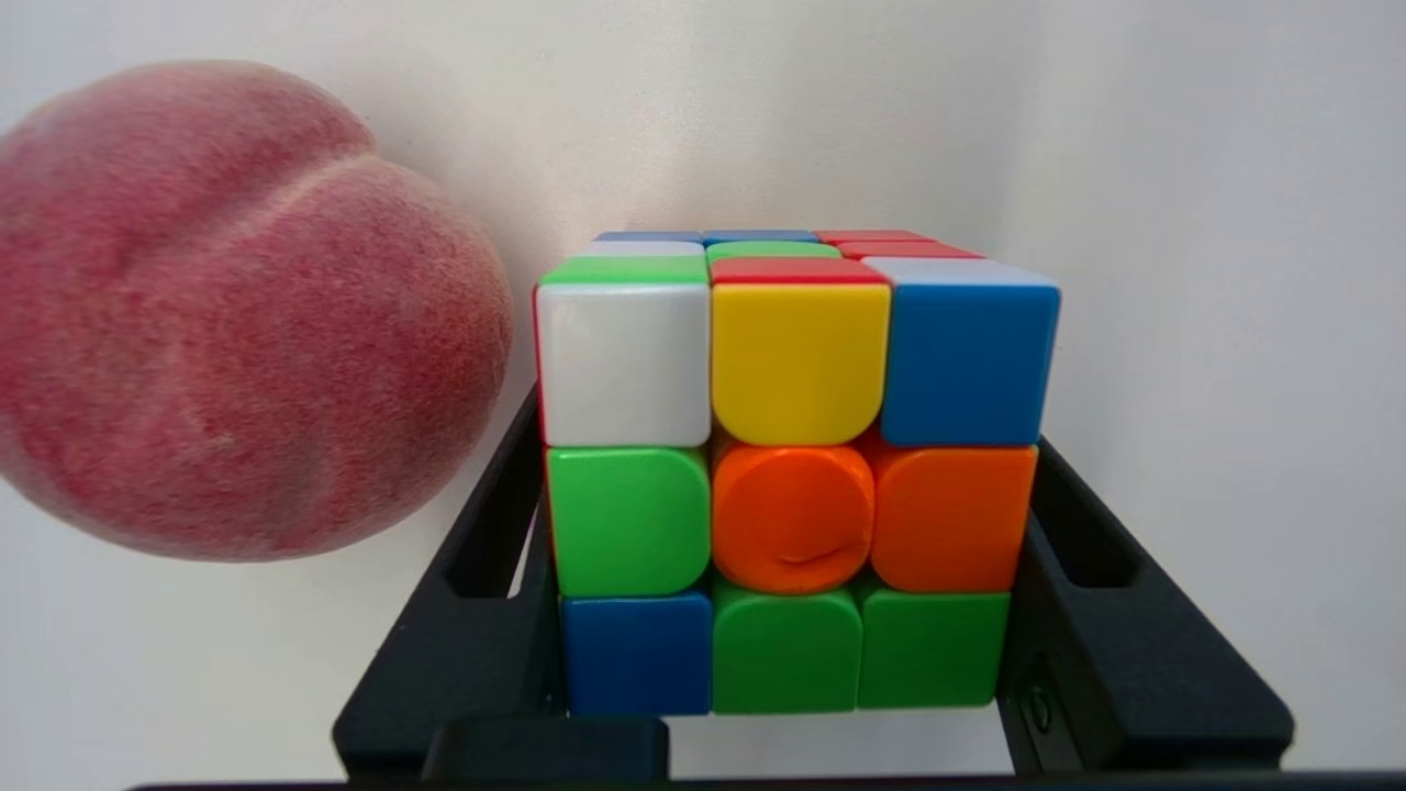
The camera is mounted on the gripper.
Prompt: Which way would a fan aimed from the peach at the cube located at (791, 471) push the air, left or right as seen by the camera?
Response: right

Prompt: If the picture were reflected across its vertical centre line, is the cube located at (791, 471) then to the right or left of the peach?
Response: left

